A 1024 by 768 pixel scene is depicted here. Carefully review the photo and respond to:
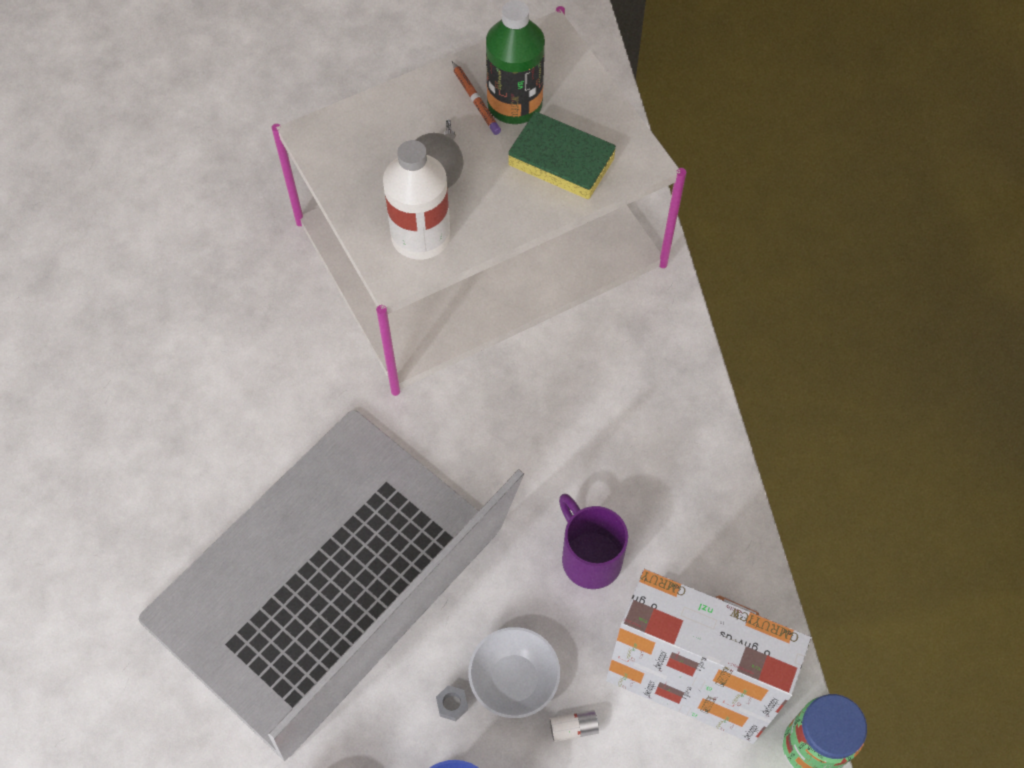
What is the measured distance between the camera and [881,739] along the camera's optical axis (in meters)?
2.217

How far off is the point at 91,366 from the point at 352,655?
615 mm

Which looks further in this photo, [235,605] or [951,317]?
[951,317]

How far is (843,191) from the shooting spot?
2742 millimetres

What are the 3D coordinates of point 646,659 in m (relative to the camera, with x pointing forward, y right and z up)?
(1.313, 0.137, -0.280)

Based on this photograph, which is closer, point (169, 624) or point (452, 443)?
point (169, 624)

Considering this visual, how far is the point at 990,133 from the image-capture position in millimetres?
2813

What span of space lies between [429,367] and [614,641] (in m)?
0.408

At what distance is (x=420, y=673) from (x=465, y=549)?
17.8 cm

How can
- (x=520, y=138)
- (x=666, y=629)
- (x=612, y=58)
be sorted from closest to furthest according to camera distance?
(x=666, y=629)
(x=520, y=138)
(x=612, y=58)

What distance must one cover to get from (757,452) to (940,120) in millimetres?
926

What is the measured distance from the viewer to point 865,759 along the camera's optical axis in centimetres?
220.1

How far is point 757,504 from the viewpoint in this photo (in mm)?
1542

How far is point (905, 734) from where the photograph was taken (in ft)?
7.286

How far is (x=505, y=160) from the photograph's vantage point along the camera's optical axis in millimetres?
1525

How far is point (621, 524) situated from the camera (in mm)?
1448

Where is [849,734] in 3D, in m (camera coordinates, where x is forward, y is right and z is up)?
(1.309, 0.342, -0.355)

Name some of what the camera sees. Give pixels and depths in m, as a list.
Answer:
- jar [825, 733]: 1.309 m
- bottle [515, 65]: 1.456 m
